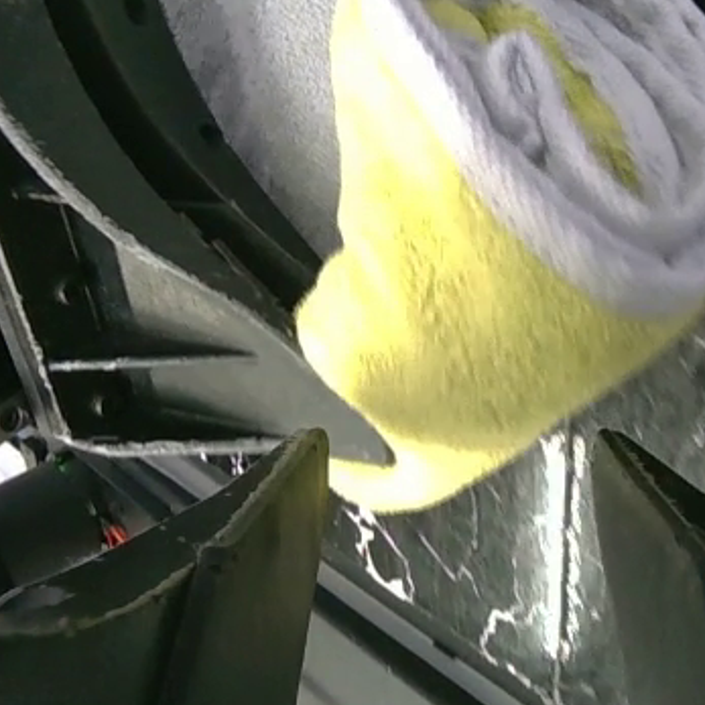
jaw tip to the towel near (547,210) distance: 56 millimeters
